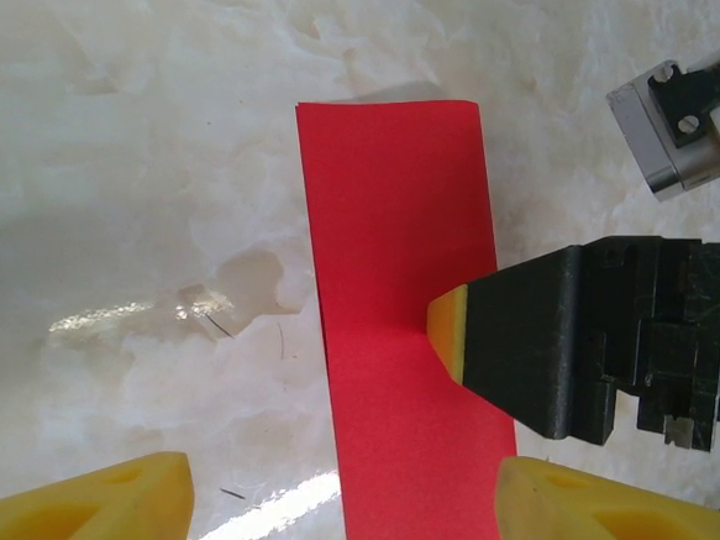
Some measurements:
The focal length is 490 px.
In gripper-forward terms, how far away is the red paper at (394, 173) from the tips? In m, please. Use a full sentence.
Measured along the approach axis, the fingertips are short of the red paper at (394, 173) by 0.148 m.
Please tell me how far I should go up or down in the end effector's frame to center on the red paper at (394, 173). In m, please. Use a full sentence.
The gripper's vertical error to the red paper at (394, 173), expressed in its own frame, is 0.028 m up.
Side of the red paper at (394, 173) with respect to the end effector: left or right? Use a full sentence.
To grasp the red paper at (394, 173), the jaws have to slide right.
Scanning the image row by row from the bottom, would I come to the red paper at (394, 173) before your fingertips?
No.
